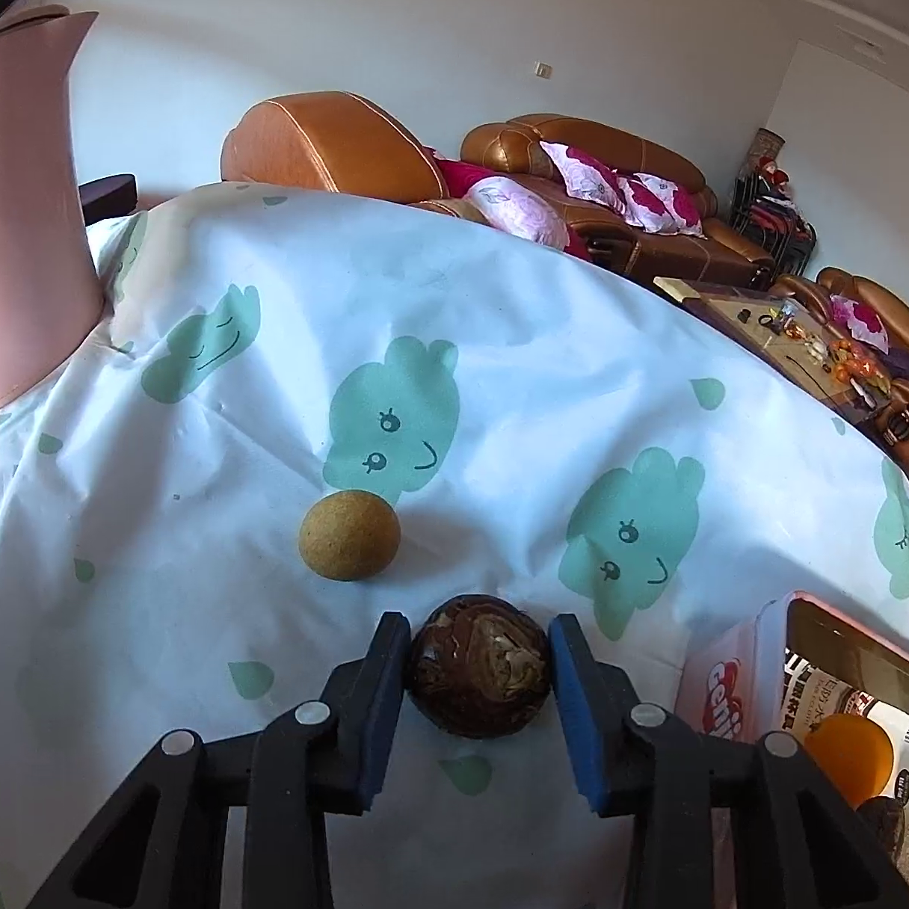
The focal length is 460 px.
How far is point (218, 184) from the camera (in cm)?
17.6
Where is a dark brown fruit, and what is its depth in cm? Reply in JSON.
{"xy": [480, 675], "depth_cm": 10.5}
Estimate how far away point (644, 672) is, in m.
0.135
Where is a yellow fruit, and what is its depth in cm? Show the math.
Pixel: (348, 535)
Opposite edges: (298, 535), (401, 535)
Size in the image = 401 - 298 = 103 px
Real size ≈ 3.0 cm
Distance = focal length · real size / size in the image = 460 · 3.0 / 103 = 13.4 cm
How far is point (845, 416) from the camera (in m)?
1.105
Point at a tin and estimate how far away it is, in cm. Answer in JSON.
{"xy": [739, 675], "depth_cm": 10.5}
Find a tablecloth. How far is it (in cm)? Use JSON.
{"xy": [545, 353], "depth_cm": 14.8}
